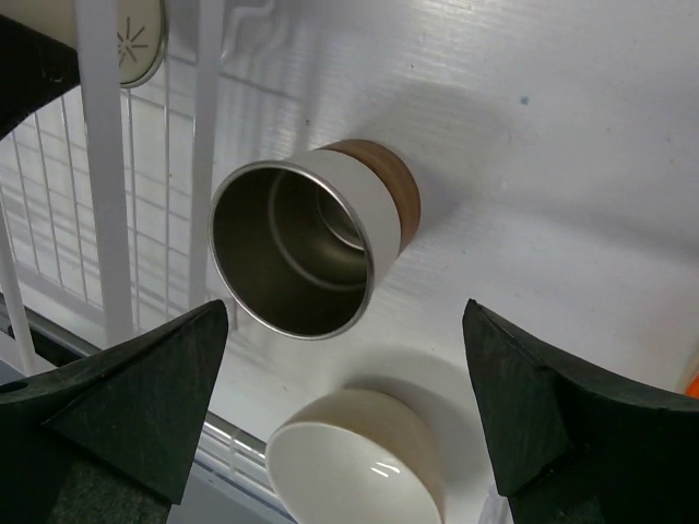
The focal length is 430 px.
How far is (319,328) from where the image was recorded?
0.613ft

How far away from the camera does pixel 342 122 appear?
0.229m

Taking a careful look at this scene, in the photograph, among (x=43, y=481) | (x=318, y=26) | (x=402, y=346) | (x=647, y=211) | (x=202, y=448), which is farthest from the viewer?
(x=202, y=448)

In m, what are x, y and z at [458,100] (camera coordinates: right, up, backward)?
(0.047, 0.075, -0.201)

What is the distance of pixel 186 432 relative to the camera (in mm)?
116

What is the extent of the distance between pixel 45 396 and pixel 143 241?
296 mm

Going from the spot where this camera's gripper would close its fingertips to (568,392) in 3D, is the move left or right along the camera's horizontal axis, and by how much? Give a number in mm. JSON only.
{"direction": "right", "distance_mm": 42}

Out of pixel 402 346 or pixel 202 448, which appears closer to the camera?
pixel 402 346

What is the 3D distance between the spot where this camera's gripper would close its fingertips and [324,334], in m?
0.034

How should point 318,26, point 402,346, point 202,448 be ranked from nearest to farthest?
point 318,26, point 402,346, point 202,448

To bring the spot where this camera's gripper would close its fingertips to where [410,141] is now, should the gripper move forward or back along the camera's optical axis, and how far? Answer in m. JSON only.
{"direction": "forward", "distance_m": 0.069}

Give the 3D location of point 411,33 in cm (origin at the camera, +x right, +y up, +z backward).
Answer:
(2.5, 10.5, -19.7)

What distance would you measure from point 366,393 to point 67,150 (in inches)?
11.60

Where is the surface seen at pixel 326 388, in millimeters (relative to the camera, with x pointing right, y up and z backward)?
(-24, -95, -317)

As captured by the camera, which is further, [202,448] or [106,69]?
[202,448]

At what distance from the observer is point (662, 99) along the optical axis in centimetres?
16.9

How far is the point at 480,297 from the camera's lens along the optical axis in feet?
0.774

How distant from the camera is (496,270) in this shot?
0.741 ft

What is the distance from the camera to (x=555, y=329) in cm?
22.5

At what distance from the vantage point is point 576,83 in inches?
7.04

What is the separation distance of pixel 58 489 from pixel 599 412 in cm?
8.7

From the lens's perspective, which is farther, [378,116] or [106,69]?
[378,116]

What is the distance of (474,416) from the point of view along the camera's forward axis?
270mm

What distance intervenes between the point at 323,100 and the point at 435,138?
6.4cm

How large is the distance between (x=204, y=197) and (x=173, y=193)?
0.307 ft

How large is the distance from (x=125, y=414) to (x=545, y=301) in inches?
7.80

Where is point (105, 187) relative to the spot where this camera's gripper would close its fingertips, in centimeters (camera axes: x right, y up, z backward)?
(-9.3, 4.7, -1.7)
